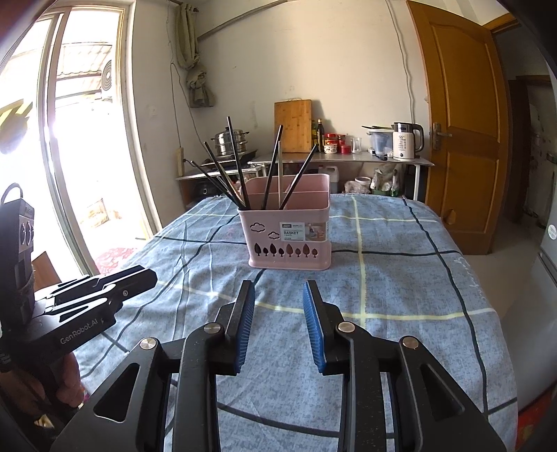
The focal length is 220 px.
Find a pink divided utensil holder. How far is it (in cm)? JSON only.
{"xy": [289, 239], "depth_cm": 34.3}
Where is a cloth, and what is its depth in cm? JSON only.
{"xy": [399, 278], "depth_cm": 29.3}
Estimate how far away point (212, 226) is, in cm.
55.4
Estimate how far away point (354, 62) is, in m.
1.177
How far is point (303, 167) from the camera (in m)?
0.276
